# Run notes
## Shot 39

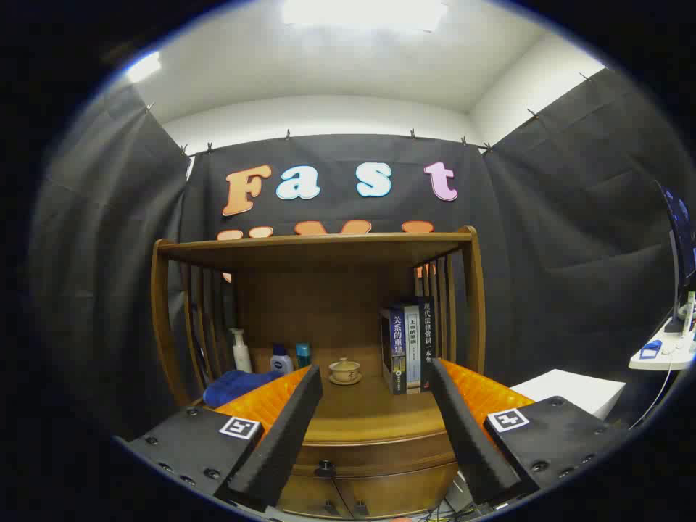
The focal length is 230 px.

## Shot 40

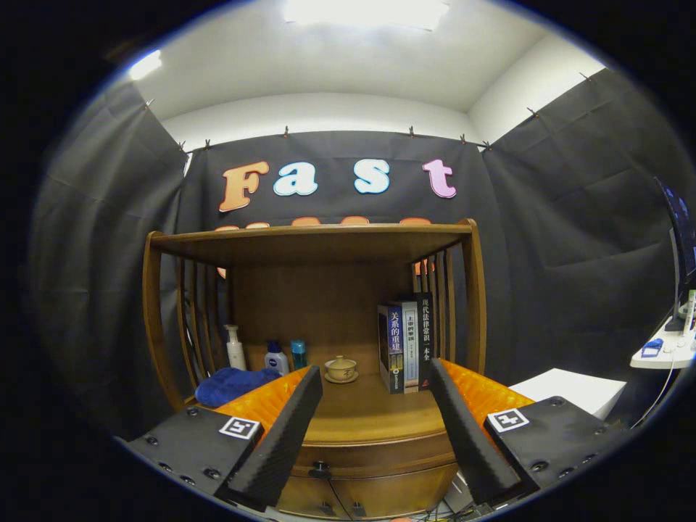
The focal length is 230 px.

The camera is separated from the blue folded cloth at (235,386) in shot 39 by 15.8 inches.
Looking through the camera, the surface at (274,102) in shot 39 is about 58.5 inches away.
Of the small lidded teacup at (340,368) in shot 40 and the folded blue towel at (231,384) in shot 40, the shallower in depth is the folded blue towel.
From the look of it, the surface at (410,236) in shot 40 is 13.8 inches from the camera.
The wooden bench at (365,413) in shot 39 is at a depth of 15.7 inches.
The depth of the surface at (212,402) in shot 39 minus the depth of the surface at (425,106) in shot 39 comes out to -52.5 inches.
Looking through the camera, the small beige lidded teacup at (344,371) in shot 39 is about 22.4 inches away.
